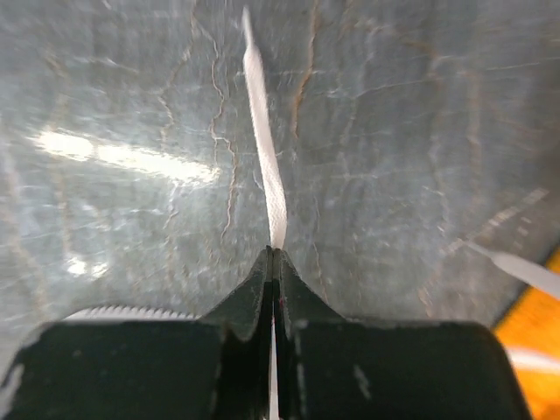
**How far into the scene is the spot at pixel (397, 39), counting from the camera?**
approximately 6.4 in

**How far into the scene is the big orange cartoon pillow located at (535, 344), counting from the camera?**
approximately 8.1 in

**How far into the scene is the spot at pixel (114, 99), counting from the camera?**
approximately 6.6 in

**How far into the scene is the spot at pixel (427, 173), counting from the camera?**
approximately 7.4 in

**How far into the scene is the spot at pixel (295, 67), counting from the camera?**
approximately 6.5 in

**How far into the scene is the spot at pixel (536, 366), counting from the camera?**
approximately 8.1 in

